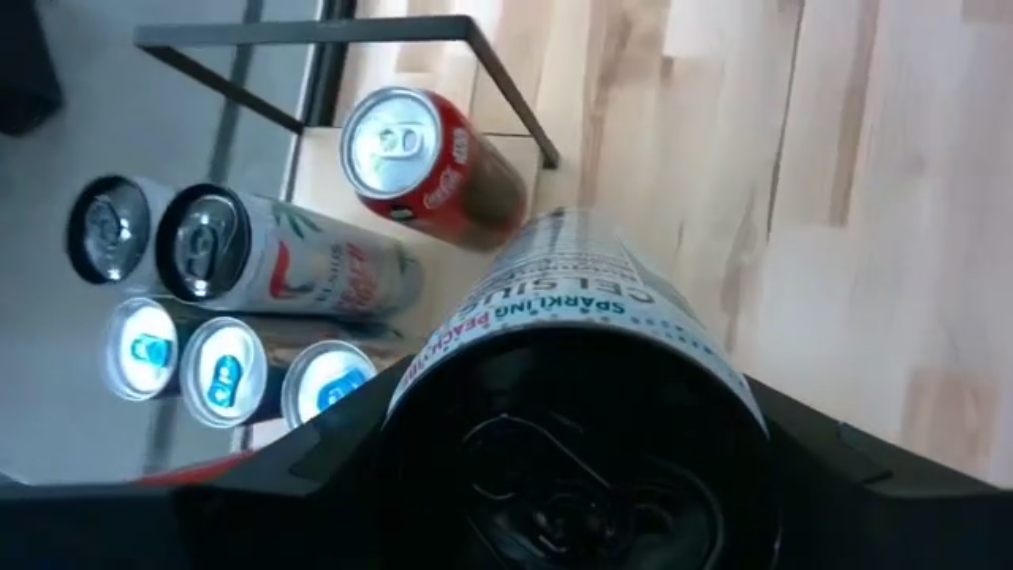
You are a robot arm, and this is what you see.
Question: Taking horizontal pixel position as a number rising toward the right, does the white can at (x=255, y=255) score higher than the red Coca-Cola can at (x=434, y=179)?
Answer: no

Question: If the red Coca-Cola can at (x=434, y=179) is struck on the side facing toward the white can at (x=255, y=255), which way does it get knocked from the camera's view, left or right?
Answer: right

Question: Which way should the camera turn, right or left, for the black-topped can at (x=121, y=203) to leave the frame before whatever is at the centre of the current view does?
Answer: right

Question: If you cut the picture in two and binned the half without the black-topped can at (x=121, y=203), which half, right or left, did you bin?
Answer: right

